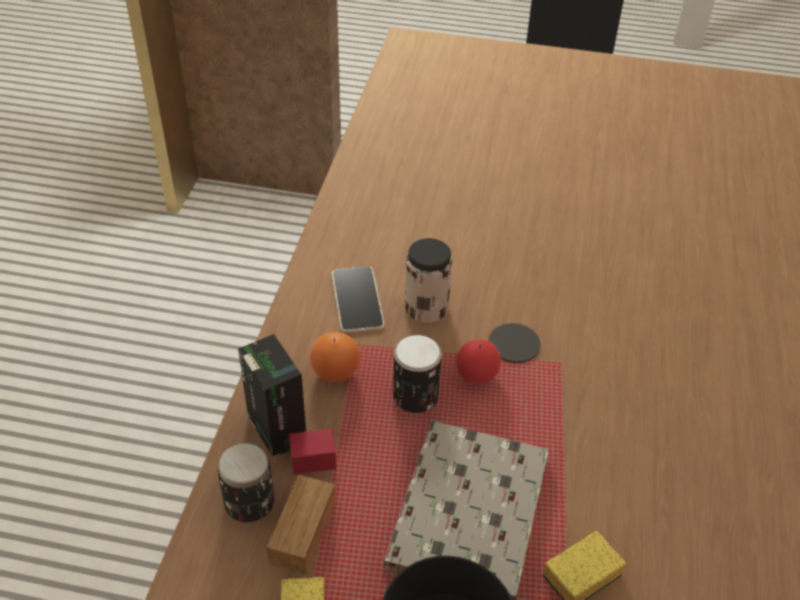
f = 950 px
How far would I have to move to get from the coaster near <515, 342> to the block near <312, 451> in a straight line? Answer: 0.4m
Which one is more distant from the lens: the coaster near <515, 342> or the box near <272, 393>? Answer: the coaster
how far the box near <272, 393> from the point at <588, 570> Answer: 0.5m
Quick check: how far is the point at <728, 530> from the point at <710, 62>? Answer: 3.1m
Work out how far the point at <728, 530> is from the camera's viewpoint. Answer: 1.4m
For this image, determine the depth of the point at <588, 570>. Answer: 1.3m
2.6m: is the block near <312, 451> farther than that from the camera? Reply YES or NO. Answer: NO
